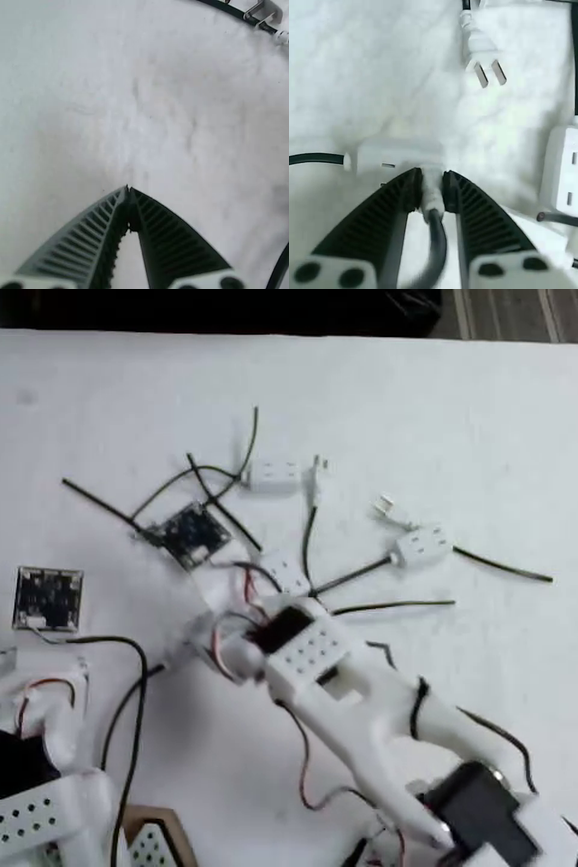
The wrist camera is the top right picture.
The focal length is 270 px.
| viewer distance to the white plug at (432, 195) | 12.5 cm |
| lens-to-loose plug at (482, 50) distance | 14.5 cm |
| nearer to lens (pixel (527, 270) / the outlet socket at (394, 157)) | pixel (527, 270) |
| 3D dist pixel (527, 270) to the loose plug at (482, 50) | 11.0 cm |
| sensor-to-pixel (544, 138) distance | 15.4 cm |
